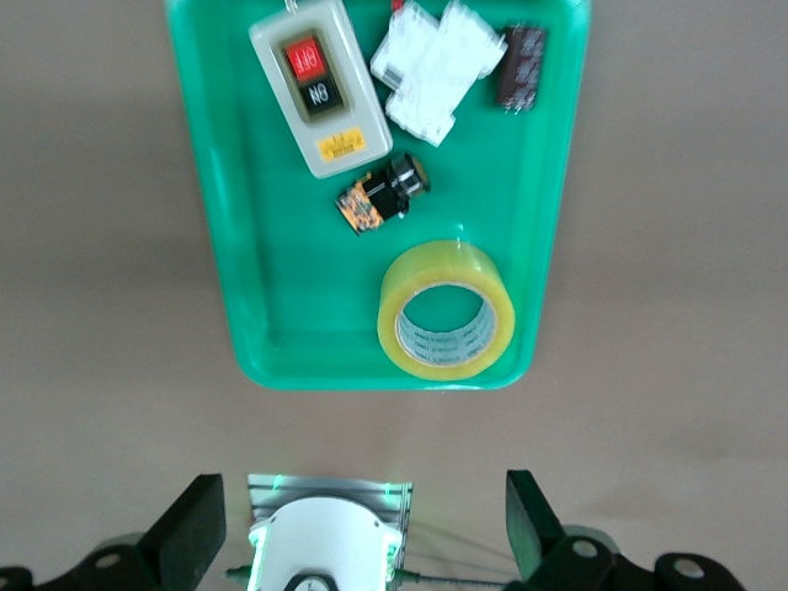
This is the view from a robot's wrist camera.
- What is the depth gap between the gripper fingertips and the black push button, along the approach direction only (inches)?
- about 5.8 inches
- What is the depth gap between the gripper fingertips and the green tray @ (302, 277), along the approach direction only (inches)?
- about 10.2 inches
- What is the depth gap between the gripper fingertips and the tape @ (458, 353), along the approach direction only (inches)?
- about 9.8 inches
- Is the tape to the gripper's left or to its right?
- right
- How much up-down offset separates the green tray from the TCP's approach line in the tool frame (inches)?
- 2.4 inches up
- Is it a move to the right to line the TCP up with the green tray?
- no
